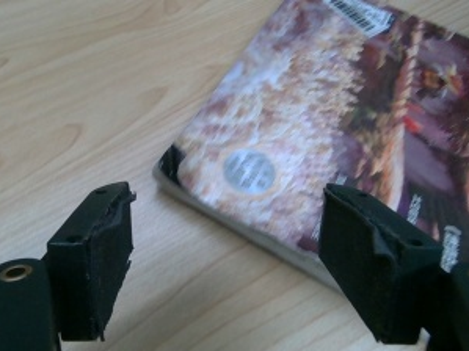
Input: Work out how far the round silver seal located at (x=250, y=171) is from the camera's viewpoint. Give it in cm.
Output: 15.4
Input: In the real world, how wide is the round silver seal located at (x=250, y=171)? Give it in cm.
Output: 2.3
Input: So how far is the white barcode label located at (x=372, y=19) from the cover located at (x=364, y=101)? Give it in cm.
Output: 6.8
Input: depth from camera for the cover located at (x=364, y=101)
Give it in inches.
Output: 6.9
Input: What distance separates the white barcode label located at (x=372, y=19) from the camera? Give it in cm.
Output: 20.5
